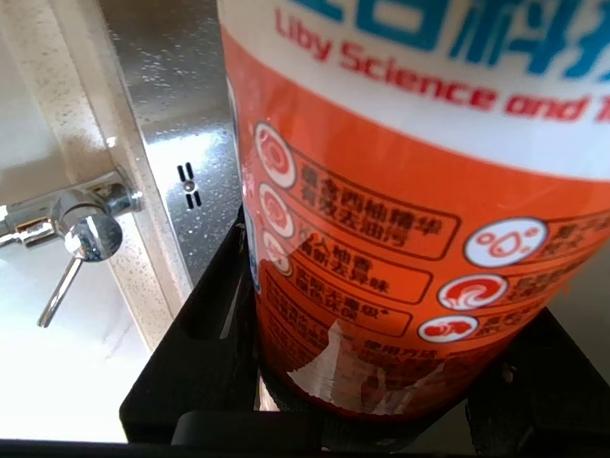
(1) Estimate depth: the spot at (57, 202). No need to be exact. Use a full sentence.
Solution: The distance from the camera to the spot at (57, 202) is 40 centimeters.
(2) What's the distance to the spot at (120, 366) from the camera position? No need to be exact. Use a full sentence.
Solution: The spot at (120, 366) sits 56 centimeters from the camera.
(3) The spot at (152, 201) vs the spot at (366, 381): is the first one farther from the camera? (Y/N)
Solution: Y
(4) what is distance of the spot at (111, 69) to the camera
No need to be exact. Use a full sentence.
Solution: In this image, the depth of the spot at (111, 69) is roughly 36 centimeters.
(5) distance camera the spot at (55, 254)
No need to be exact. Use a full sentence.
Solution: From where the picture was taken, the spot at (55, 254) is about 46 centimeters away.
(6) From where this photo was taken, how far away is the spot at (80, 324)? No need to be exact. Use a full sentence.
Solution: From the lens, the spot at (80, 324) is about 51 centimeters away.
